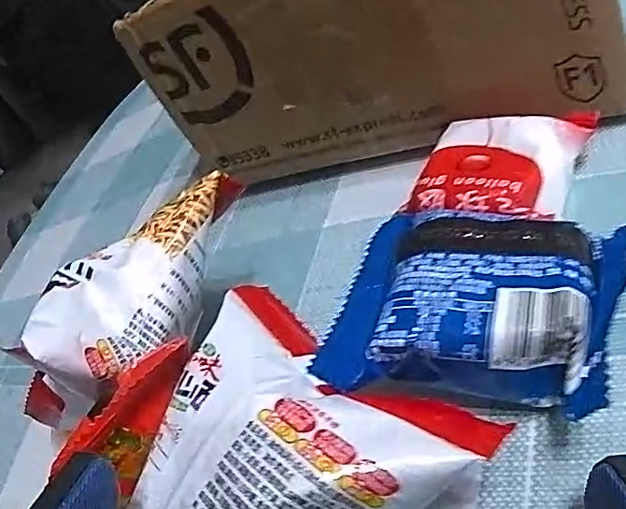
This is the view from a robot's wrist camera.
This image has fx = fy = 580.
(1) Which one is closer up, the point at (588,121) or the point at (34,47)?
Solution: the point at (588,121)
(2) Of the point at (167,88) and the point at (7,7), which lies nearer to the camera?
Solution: the point at (167,88)
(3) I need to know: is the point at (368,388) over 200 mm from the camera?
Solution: nope
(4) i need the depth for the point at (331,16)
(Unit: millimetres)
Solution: 199 mm
